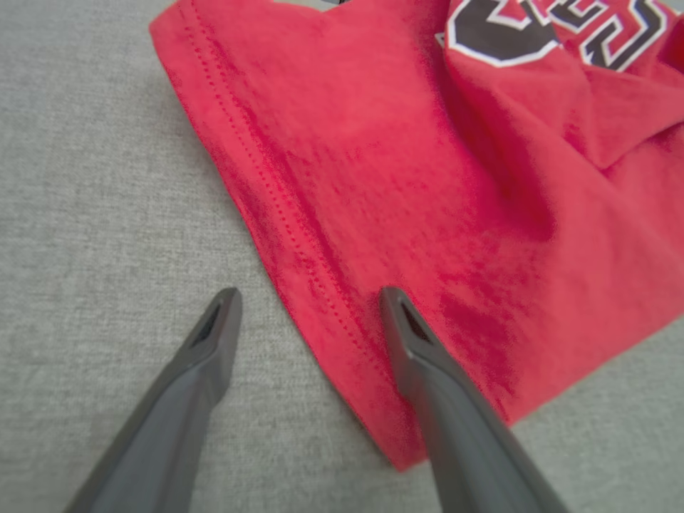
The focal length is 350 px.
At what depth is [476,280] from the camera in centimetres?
10.5

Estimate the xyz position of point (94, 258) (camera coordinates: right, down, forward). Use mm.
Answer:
(-66, 1, 88)

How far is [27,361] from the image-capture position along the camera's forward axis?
7.2 cm

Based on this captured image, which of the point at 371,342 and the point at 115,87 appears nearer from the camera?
the point at 371,342

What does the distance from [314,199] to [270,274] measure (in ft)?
0.087

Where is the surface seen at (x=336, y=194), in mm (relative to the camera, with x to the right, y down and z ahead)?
(-2, -19, 108)

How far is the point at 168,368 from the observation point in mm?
70

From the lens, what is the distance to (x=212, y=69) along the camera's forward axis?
10.8cm

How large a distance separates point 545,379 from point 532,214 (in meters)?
0.046

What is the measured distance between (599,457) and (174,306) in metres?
0.136

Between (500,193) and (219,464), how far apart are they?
0.108m

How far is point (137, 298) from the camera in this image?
8.7 cm

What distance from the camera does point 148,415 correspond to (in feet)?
0.199

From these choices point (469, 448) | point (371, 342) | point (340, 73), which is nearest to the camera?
point (469, 448)

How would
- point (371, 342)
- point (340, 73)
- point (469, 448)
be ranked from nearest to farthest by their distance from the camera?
1. point (469, 448)
2. point (371, 342)
3. point (340, 73)

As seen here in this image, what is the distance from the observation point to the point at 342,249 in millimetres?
104

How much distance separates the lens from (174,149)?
116 millimetres

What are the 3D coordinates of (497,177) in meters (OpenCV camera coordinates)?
(0.049, -0.025, 0.114)

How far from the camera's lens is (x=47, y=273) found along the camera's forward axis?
8.2 centimetres

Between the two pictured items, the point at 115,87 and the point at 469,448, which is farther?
the point at 115,87

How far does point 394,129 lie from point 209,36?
6.7cm

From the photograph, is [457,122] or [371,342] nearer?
[371,342]

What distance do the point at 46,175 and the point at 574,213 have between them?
15.3cm
